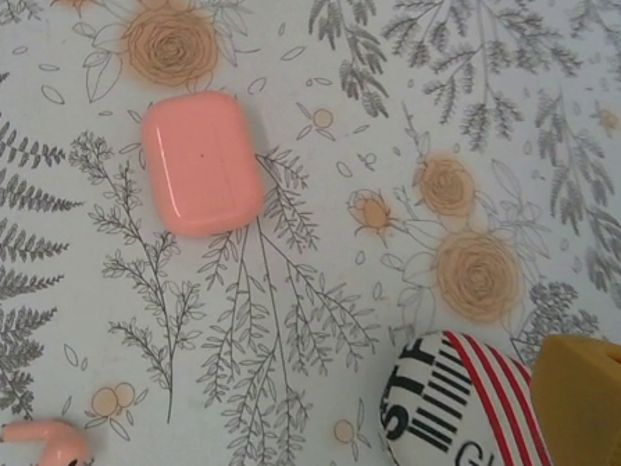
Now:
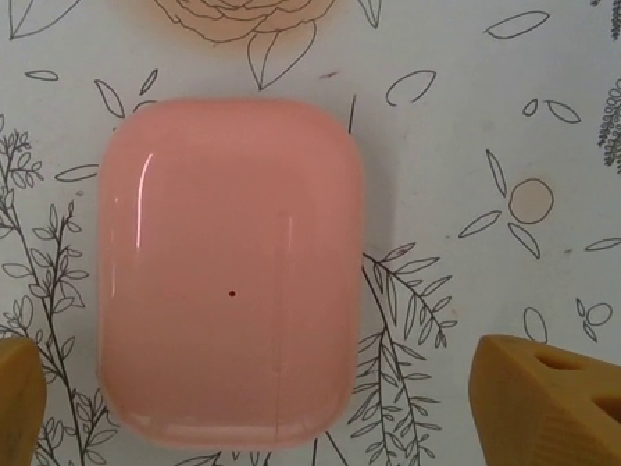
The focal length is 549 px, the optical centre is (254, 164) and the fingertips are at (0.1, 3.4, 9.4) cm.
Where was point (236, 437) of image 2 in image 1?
[220, 221]
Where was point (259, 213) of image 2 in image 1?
[204, 127]
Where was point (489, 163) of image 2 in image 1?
[299, 107]
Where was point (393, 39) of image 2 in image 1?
[244, 69]
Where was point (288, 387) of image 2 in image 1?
[234, 192]
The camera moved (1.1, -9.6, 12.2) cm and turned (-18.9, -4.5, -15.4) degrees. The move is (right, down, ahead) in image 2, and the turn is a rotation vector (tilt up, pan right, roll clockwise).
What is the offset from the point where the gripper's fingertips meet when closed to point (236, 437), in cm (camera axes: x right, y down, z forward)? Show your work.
Same point in image 1: (220, 221)
Lens distortion: small
Corrected for the turn = (220, 221) rotated by (18.9, 4.5, 15.4) degrees = (273, 34)
Shift in y = 34 - 437 = -403 px
Pixels from centre = 34 - 164 = -130 px
Depth = (focal length * move down - pixels from centre * move ahead) / shift = (549 * (-9.6) - (-130) * 12.2) / (-403) = (-5270.4 - (-1586)) / (-403) = -3684.4 / (-403) = 9.1 cm
Right of the camera = (x - centre x) * depth / focal length = (236 - 254) * 9.1 / 549 = -0.3 cm
Down from the camera = (y - centre y) * depth / focal length = (437 - 164) * 9.1 / 549 = 4.5 cm
Offset = (right, down, depth) - fingertips = (-0.3, 4.5, 9.1) - (0.1, 3.4, 9.4) = (-0.4, 1.1, -0.3) cm
Between the fingers? yes
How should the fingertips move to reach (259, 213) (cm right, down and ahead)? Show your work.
Same point in image 1: (204, 127)
Lens distortion: small
Corrected for the turn = (204, 127) rotated by (18.9, 4.5, 15.4) degrees = (283, -71)
Shift in y = -71 - 213 = -284 px
Pixels from centre = -71 - 164 = -235 px
Depth = (focal length * move down - pixels from centre * move ahead) / shift = (549 * (-9.6) - (-235) * 12.2) / (-284) = (-5270.4 - (-2867)) / (-284) = -2403.4 / (-284) = 8.5 cm
Right of the camera = (x - centre x) * depth / focal length = (259 - 254) * 8.5 / 549 = 0.1 cm
Down from the camera = (y - centre y) * depth / focal length = (213 - 164) * 8.5 / 549 = 0.8 cm
Offset = (right, down, depth) - fingertips = (0.1, 0.8, 8.5) - (0.1, 3.4, 9.4) = (0.0, -2.6, -0.9) cm
Between the fingers? no
